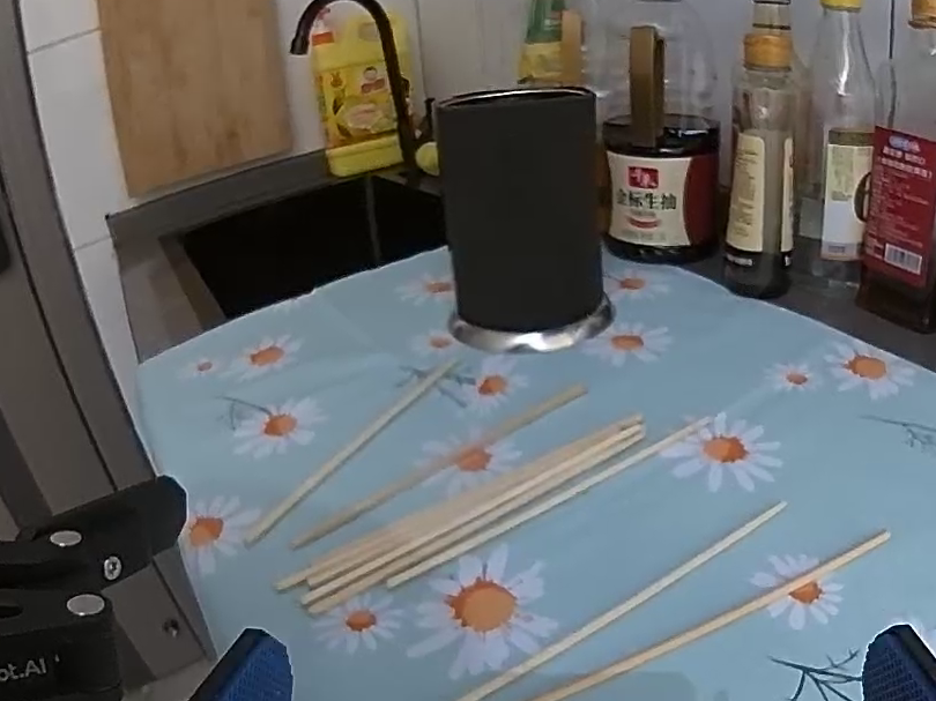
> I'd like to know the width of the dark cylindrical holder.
9.7 centimeters
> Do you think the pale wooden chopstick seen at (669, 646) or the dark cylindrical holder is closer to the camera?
The pale wooden chopstick
